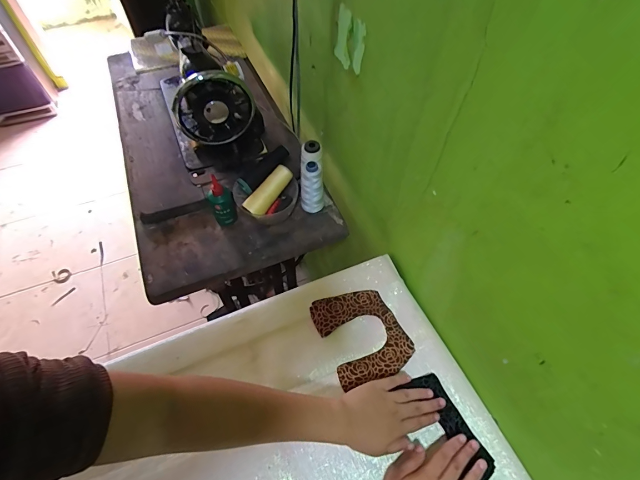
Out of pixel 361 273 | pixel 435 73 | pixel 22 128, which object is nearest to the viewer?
pixel 435 73

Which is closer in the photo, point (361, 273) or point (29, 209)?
point (361, 273)

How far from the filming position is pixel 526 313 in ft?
1.215

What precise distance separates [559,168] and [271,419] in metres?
0.356

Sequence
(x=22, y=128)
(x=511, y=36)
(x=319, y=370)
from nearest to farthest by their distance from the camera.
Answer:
(x=511, y=36) < (x=319, y=370) < (x=22, y=128)

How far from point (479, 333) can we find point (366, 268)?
0.709ft

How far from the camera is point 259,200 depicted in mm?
644

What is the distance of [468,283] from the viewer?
45.7cm

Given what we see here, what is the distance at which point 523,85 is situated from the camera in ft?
0.940

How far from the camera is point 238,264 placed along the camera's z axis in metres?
0.630

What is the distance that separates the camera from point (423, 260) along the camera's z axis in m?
0.557

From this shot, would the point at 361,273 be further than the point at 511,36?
Yes

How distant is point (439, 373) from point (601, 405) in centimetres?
23.0

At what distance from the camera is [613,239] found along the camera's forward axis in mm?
261

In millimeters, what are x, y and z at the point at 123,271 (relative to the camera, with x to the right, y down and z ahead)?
(-810, 129, 1412)

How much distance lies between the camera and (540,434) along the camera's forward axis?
421 millimetres

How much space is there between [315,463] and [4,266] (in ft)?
5.373

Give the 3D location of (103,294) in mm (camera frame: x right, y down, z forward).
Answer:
(-852, 213, 1352)

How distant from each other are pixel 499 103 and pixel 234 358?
478mm

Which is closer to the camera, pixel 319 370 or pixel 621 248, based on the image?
pixel 621 248

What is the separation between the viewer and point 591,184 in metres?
0.264

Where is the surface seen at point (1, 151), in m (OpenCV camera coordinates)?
(-1.616, -0.450, 1.746)

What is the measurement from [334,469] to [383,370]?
0.487ft
